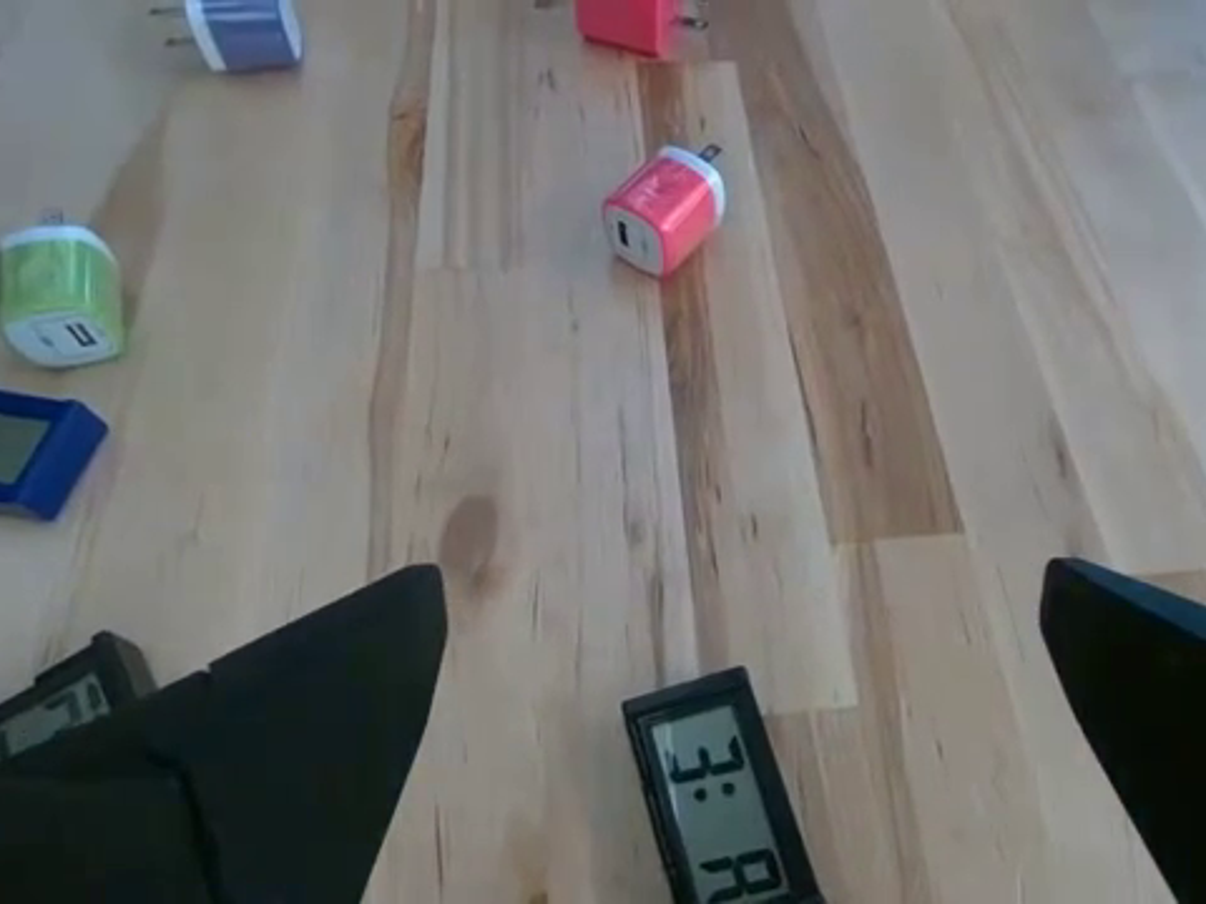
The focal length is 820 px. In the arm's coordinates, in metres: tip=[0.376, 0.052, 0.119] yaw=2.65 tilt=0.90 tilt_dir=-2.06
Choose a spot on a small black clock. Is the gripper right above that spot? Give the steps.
Small black clock: pixel (732, 850)
Going straight down, the gripper lands at: (728, 759)
Error right in the image ~ 0.001 m
Error up in the image ~ -0.021 m
Image right, in the arm's axes = (cos(yaw), sin(yaw)) = (cos(2.65), sin(2.65)) = (-0.882, 0.472)
Image up, in the arm's axes = (-sin(yaw), cos(yaw)) = (-0.472, -0.882)
Move = error right * image right + error up * image up = 0.001 * (-0.882, 0.472) + (-0.021) * (-0.472, -0.882) = (0.009, 0.019) m
New position = tip + move = (0.376, 0.052) + (0.009, 0.019) = (0.385, 0.071) m
Length of the move = sqrt(0.009**2 + 0.019**2) = 0.021 m
Lined up (within 0.02 m)? 0.021 >= 0.02, so no
